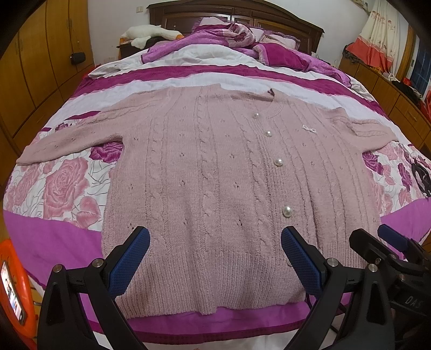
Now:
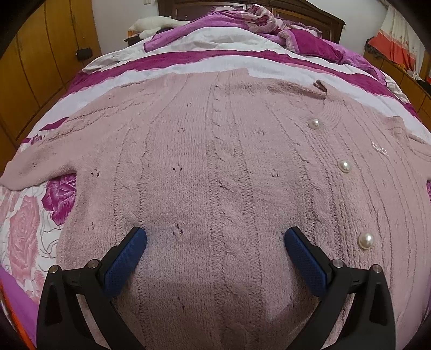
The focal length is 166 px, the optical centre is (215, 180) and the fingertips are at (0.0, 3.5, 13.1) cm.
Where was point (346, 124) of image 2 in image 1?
[282, 115]
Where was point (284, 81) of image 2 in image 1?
[243, 92]
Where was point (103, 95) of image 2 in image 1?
[126, 98]
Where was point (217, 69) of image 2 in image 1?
[200, 84]
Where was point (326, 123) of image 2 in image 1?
[264, 115]
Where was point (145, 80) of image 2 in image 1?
[153, 90]
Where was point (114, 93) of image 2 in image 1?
[134, 97]
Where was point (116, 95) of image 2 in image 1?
[135, 99]
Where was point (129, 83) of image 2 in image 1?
[142, 91]
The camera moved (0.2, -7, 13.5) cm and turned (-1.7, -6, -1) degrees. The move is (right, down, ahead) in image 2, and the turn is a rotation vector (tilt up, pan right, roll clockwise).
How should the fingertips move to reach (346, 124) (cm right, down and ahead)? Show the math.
Match in image 1: (282, 115)
Lens distortion: too large to triangulate
Depth by eye ≈ 16.4 cm
Right of the camera ≈ 17.7 cm
Down from the camera ≈ -7.7 cm
From the fingertips = (right, down, depth) - fingertips = (17.7, -7.7, 16.4) - (0.0, 3.5, 13.1) = (17.7, -11.2, 3.3) cm
Between the fingers? no
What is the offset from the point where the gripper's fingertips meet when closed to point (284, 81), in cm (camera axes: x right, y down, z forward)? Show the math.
Match in image 1: (243, 92)
Lens distortion: too large to triangulate
Depth by eye ≈ 20.8 cm
Right of the camera ≈ 10.7 cm
Down from the camera ≈ -15.4 cm
From the fingertips = (right, down, depth) - fingertips = (10.7, -15.4, 20.8) - (0.0, 3.5, 13.1) = (10.7, -18.9, 7.7) cm
Between the fingers? no
